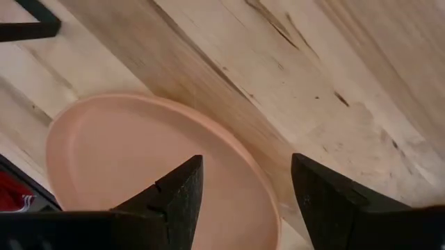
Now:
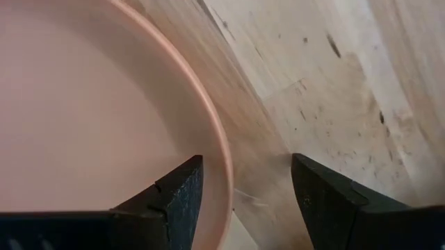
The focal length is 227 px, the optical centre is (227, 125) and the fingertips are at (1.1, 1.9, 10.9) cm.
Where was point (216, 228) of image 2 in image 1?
[273, 234]
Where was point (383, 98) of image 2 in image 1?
[393, 129]
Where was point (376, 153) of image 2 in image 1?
[395, 171]
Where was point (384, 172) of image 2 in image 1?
[405, 184]
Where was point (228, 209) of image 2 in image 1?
[276, 218]
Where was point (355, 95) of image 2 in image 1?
[367, 131]
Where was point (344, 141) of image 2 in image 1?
[365, 164]
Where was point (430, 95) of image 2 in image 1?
[436, 123]
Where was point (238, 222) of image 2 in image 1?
[290, 227]
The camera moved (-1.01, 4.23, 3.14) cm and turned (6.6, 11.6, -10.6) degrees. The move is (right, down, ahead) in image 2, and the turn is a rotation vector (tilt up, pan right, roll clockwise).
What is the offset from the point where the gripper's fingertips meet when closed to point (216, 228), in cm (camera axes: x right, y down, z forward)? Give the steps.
Match in image 1: (273, 234)
Lens distortion: small
With the camera's turn undone = (273, 234) rotated by (-6.6, -11.6, 10.6) degrees = (204, 269)
Disparity in y = 269 − 228 = 41 px
Pixels from centre = 269 − 125 = 144 px
Depth = (focal length × move down − pixels from centre × move ahead) ÷ disparity = (227 × 4.23 − 144 × 3.14) ÷ 41 = (960.21 − 452.16) ÷ 41 = 508.05 ÷ 41 = 12.4 cm
Right of the camera = (x − centre x) × depth ÷ focal length = (216 − 227) × 12.4 ÷ 227 = -0.6 cm
Down from the camera = (y − centre y) × depth ÷ focal length = (228 − 125) × 12.4 ÷ 227 = 5.6 cm
Offset = (right, down, depth) − fingertips = (-0.6, 5.6, 12.4) − (1.1, 1.9, 10.9) = (-1.7, 3.7, 1.5) cm
Would the fingertips close on that exact spot? no
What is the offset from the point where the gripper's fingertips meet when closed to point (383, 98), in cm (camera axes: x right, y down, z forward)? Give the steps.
Match in image 1: (393, 129)
Lens distortion: small
With the camera's turn undone = (393, 129) rotated by (-6.6, -11.6, 10.6) degrees = (327, 177)
Disparity in y = 177 − 98 = 79 px
Pixels from centre = 177 − 125 = 52 px
Depth = (focal length × move down − pixels from centre × move ahead) ÷ disparity = (227 × 4.23 − 52 × 3.14) ÷ 79 = (960.21 − 163.28) ÷ 79 = 796.93 ÷ 79 = 10.1 cm
Right of the camera = (x − centre x) × depth ÷ focal length = (383 − 227) × 10.1 ÷ 227 = 6.9 cm
Down from the camera = (y − centre y) × depth ÷ focal length = (98 − 125) × 10.1 ÷ 227 = -1.2 cm
Offset = (right, down, depth) − fingertips = (6.9, -1.2, 10.1) − (1.1, 1.9, 10.9) = (5.8, -3.1, -0.8) cm
Would the fingertips close on that exact spot? no
